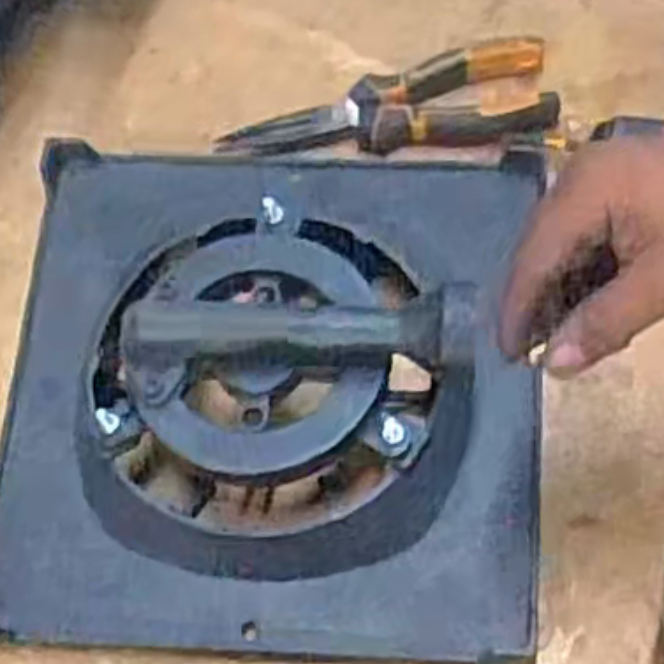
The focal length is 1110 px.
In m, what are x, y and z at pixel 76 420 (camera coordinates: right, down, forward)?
(-0.141, 0.050, 0.627)

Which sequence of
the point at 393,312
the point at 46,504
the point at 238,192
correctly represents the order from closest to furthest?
the point at 393,312
the point at 46,504
the point at 238,192

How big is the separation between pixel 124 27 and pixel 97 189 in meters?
0.14

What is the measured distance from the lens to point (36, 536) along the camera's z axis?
59.6 cm

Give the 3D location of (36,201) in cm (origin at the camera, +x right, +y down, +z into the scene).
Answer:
(-17.7, -7.6, 70.0)

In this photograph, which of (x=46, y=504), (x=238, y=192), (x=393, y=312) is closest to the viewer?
(x=393, y=312)

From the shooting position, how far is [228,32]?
2.498 feet

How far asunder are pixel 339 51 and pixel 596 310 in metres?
0.38

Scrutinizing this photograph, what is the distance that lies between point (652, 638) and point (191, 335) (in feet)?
0.93

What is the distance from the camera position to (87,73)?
73.8 cm

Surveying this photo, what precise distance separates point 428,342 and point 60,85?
1.051ft

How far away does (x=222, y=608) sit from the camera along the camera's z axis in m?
0.58

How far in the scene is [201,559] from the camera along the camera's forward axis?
1.927 feet

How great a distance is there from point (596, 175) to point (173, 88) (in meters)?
0.38

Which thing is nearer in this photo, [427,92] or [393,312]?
[393,312]

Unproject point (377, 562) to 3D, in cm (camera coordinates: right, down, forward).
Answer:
(2.4, 12.2, 57.4)

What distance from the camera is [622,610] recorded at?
561 mm

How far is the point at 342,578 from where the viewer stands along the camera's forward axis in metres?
0.57

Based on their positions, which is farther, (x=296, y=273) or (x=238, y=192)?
(x=238, y=192)

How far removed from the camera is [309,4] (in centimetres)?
77.3

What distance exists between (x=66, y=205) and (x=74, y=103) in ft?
0.28

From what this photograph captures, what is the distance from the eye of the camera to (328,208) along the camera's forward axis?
0.67 m

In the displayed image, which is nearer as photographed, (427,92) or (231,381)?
(231,381)
